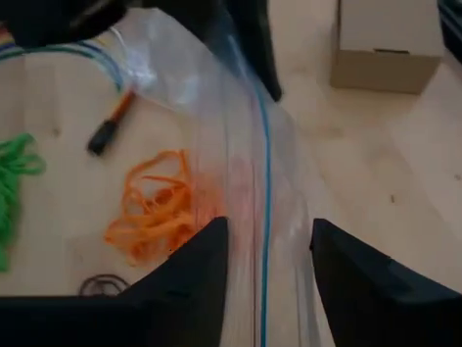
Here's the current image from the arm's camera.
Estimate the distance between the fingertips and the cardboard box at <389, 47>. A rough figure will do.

Looks like 0.30 meters.

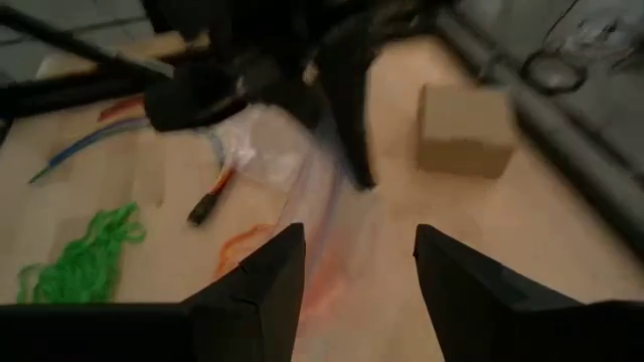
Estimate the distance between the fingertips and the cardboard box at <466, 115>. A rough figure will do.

Looks like 0.34 meters.

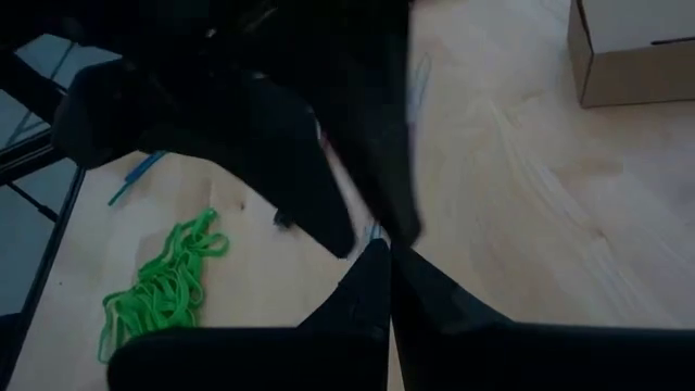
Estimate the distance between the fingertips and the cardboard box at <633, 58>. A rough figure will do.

Looks like 0.27 meters.

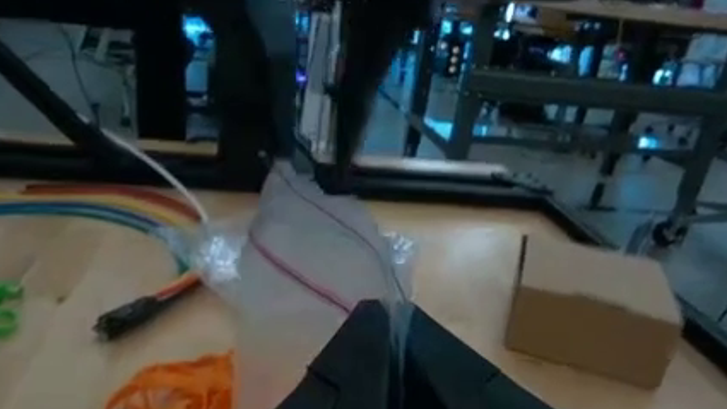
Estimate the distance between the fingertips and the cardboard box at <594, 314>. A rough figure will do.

Looks like 0.31 meters.

